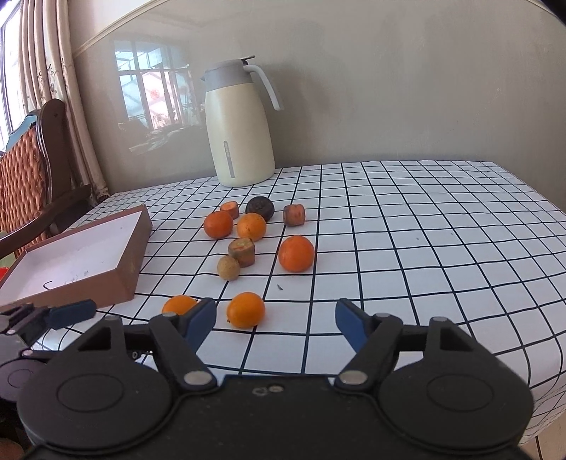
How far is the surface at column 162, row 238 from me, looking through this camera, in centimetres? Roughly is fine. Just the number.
40
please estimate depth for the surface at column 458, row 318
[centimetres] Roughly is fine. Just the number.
18
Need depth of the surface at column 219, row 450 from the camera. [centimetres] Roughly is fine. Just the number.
4
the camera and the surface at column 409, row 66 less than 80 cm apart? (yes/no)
yes
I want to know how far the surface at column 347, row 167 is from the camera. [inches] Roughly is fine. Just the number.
22
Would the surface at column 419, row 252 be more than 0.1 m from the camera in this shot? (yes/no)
yes
